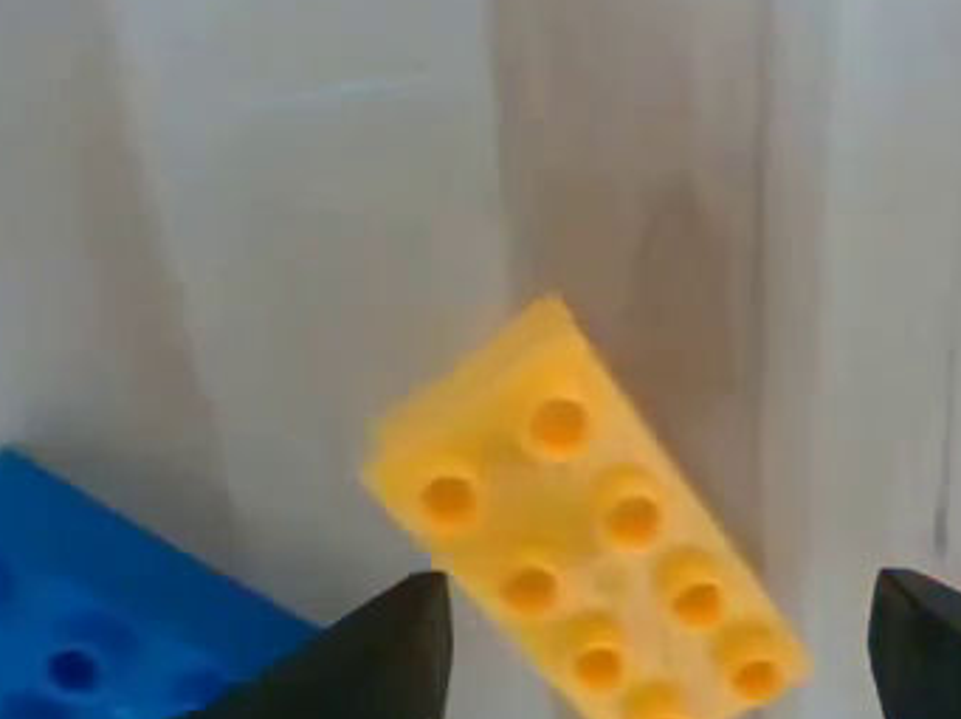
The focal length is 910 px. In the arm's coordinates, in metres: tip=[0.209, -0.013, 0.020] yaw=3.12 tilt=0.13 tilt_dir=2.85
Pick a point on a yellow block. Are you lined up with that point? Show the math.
Yellow block: pixel (587, 534)
Where the gripper would land: (647, 571)
Error right in the image ≈ -0.008 m
Error up in the image ≈ 0.006 m
Image right, in the arm's axes = (cos(yaw), sin(yaw)) = (cos(3.12), sin(3.12)) = (-1.000, 0.022)
Image up, in the arm's axes = (-sin(yaw), cos(yaw)) = (-0.022, -1.000)
Move = error right × image right + error up × image up = -0.008 × (-1.000, 0.022) + 0.006 × (-0.022, -1.000) = (0.008, -0.006) m
Target = tip + move = (0.209, -0.013) + (0.008, -0.006) = (0.217, -0.019) m
Distance to move = √(0.008² + (-0.006)²) = 0.010 m
Lined up (within 0.02 m)? 0.010 < 0.02, so yes
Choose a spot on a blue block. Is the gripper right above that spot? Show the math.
Blue block: pixel (35, 621)
Where the gripper would land: (647, 571)
Error right in the image ≈ -0.079 m
Error up in the image ≈ -0.005 m
Image right, in the arm's axes = (cos(yaw), sin(yaw)) = (cos(3.12), sin(3.12)) = (-1.000, 0.022)
Image up, in the arm's axes = (-sin(yaw), cos(yaw)) = (-0.022, -1.000)
Move = error right × image right + error up × image up = -0.079 × (-1.000, 0.022) + (-0.005) × (-0.022, -1.000) = (0.079, 0.003) m
Target = tip + move = (0.209, -0.013) + (0.079, 0.003) = (0.288, -0.010) m
Distance to move = √(0.079² + 0.003²) = 0.079 m
Lined up (within 0.02 m)? 0.079 ≥ 0.02, so no
